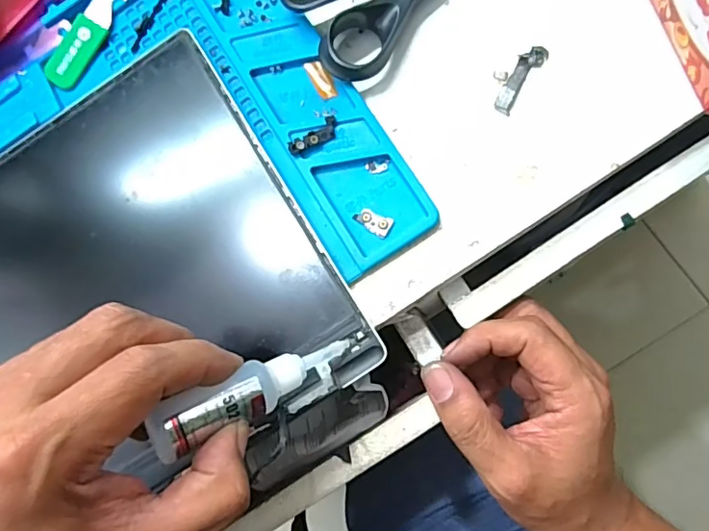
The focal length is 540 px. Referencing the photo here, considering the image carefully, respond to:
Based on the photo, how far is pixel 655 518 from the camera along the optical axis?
30.0 centimetres

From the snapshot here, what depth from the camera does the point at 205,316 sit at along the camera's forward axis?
44.37 inches

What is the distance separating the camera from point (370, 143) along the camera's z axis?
28.7cm

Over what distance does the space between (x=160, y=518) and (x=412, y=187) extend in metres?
0.184

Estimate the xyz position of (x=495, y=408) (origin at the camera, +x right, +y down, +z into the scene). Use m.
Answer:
(0.088, 0.088, 0.332)

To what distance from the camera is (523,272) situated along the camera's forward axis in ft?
0.927

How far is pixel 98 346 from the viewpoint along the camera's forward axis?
0.654ft

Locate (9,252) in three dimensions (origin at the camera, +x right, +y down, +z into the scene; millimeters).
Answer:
(-507, -21, 817)

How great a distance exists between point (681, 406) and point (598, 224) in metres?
0.754

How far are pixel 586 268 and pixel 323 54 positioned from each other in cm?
74.7

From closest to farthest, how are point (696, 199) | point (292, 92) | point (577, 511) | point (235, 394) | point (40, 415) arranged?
1. point (40, 415)
2. point (235, 394)
3. point (577, 511)
4. point (292, 92)
5. point (696, 199)

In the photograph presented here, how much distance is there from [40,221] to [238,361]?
751mm

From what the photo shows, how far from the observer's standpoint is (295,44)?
1.005 feet

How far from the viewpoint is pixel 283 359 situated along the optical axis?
0.253m

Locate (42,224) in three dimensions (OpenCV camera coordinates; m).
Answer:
(-0.477, -0.065, 0.848)

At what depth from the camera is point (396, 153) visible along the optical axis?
0.283 m

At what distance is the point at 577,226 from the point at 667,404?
0.740 metres

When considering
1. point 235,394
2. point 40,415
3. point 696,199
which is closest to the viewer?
point 40,415

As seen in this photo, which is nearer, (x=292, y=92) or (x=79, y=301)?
(x=292, y=92)

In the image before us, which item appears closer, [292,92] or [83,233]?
[292,92]

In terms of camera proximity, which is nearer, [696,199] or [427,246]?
[427,246]

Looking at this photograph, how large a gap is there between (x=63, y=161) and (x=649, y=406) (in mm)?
998

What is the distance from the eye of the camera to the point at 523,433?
280mm
